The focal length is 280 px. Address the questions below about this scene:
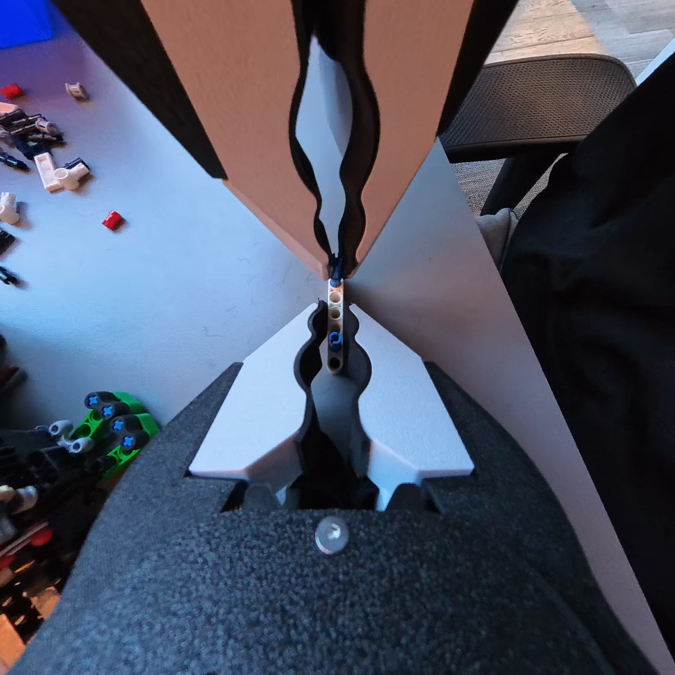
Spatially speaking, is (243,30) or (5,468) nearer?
(243,30)

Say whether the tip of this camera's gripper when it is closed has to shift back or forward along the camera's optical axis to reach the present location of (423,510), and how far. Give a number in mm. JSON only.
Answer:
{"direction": "back", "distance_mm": 93}

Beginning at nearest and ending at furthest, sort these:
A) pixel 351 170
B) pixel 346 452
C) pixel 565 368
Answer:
pixel 351 170 < pixel 346 452 < pixel 565 368

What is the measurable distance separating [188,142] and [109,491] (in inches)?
5.82

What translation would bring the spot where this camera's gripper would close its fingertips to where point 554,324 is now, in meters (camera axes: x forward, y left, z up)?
(0.084, -0.182, -0.004)

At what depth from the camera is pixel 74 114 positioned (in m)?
0.18

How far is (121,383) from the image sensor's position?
0.14m

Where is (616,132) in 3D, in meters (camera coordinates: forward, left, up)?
(0.210, -0.207, 0.152)

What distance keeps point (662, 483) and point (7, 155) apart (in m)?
0.45

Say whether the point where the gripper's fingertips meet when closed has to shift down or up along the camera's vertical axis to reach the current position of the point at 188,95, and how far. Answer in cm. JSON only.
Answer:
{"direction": "up", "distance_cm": 3.5}

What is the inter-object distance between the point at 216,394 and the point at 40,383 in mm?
122

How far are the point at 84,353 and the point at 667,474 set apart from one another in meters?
0.35

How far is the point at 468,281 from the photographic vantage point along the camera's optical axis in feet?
0.53

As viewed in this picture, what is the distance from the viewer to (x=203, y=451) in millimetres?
68

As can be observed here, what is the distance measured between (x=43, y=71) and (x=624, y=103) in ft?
1.31

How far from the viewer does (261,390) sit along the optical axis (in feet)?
0.28

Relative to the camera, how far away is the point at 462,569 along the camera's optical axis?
1.80 inches

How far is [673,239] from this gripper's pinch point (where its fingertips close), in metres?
0.21

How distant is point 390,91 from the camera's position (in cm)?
6.7

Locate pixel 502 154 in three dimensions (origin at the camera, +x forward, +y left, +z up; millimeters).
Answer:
(247, -144, 160)

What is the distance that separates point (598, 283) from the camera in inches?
8.34

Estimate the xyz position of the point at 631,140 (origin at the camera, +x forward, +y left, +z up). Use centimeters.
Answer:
(20.1, -20.9, 14.0)

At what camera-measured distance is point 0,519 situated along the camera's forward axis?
0.08m

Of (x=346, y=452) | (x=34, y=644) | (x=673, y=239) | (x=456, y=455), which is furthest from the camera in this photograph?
(x=673, y=239)

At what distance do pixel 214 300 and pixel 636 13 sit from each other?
2607 millimetres

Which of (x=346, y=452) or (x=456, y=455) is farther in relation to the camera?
(x=346, y=452)
